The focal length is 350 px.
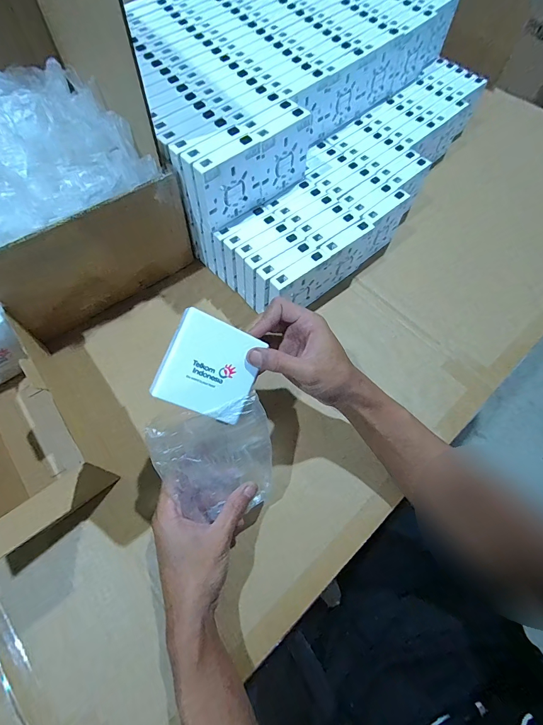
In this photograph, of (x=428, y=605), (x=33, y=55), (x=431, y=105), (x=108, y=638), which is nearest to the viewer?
(x=108, y=638)

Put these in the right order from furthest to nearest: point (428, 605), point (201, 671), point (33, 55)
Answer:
point (33, 55) > point (428, 605) > point (201, 671)

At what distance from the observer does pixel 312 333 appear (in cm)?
35.0

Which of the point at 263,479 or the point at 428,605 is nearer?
the point at 263,479

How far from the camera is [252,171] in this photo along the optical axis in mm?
430

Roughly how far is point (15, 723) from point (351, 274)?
24.27 inches

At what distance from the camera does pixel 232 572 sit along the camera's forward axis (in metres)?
0.365

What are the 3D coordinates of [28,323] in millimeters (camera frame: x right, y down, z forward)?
(-293, -48, 424)

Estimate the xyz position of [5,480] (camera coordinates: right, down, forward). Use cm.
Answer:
(-27.8, 12.3, 36.7)

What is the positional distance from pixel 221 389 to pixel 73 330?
10.75 inches

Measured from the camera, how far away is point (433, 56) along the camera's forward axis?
2.090ft

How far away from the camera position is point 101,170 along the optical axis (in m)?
0.399

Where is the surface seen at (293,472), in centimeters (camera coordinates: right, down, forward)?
(2.6, 12.8, 40.8)

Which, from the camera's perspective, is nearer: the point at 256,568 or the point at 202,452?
the point at 202,452

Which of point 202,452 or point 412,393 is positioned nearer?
point 202,452

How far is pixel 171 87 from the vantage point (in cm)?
44.4

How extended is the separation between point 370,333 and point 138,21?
557mm

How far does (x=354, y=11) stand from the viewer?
1.799ft

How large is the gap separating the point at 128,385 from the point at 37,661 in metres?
0.278

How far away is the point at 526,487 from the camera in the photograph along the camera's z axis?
1.124m

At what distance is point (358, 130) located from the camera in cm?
56.4

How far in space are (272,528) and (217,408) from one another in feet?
0.510

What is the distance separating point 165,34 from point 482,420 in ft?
4.226
